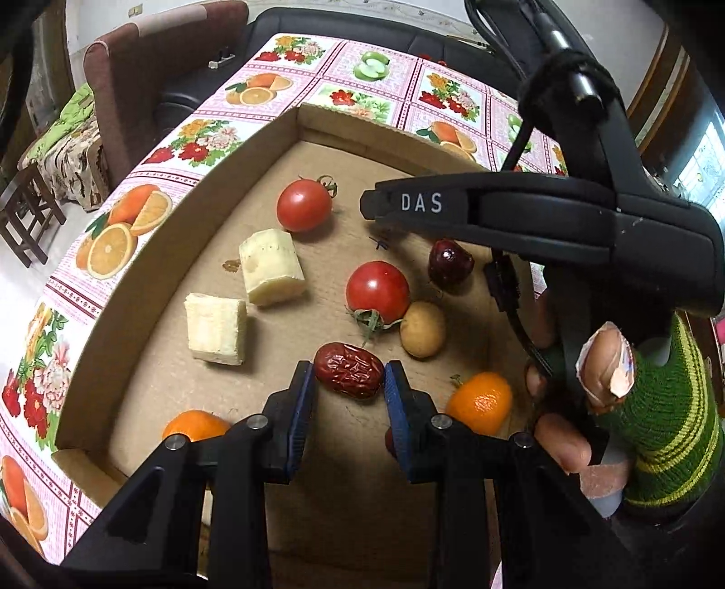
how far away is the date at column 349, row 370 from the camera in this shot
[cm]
11.5
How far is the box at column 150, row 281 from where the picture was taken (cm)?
11.9
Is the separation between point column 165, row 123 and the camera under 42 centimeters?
no
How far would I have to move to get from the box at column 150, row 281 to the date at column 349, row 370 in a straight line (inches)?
4.4
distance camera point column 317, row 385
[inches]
5.1
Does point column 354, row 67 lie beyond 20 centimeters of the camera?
yes
